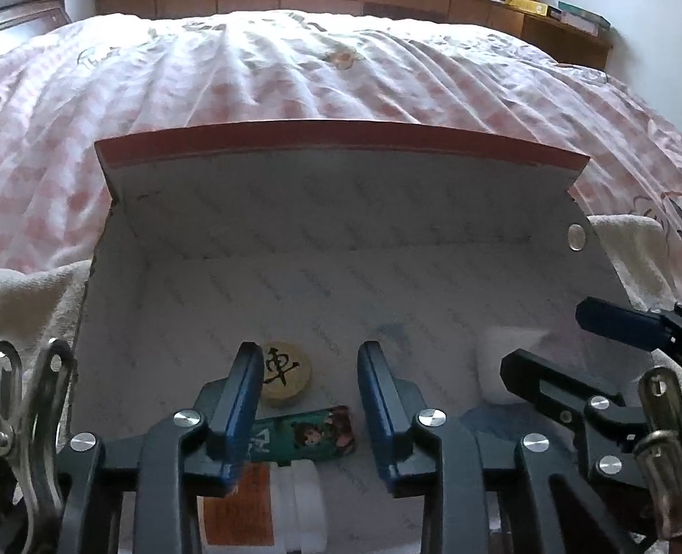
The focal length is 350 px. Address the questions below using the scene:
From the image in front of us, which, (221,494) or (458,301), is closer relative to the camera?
(221,494)

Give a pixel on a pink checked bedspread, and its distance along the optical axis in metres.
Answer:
(312, 66), 0.347 metres

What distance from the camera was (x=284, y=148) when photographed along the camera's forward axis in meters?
0.15

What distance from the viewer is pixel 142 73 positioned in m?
0.34

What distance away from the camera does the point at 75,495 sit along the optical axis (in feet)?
0.15

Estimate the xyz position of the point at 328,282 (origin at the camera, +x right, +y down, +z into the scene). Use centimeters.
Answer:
(-0.7, 0.3, 20.2)

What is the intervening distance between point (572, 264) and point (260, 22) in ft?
3.27

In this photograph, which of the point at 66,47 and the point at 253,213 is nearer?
the point at 253,213

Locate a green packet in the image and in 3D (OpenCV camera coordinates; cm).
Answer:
[312,435], at (-1.1, 6.9, 14.1)

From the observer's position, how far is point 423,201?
0.19 m

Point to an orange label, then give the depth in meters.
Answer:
[267,513], 0.097 meters

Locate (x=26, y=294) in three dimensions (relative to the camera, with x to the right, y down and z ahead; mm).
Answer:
(-198, 14, 157)

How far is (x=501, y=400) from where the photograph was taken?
0.16 m

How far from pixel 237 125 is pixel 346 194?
68 mm

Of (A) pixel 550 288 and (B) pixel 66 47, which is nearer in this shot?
(A) pixel 550 288

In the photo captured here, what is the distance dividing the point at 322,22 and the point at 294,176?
38.30 inches

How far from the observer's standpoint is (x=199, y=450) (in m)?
0.07

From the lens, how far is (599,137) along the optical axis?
13.69 inches

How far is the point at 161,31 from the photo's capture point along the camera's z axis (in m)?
0.67

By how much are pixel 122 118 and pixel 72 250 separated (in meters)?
0.16
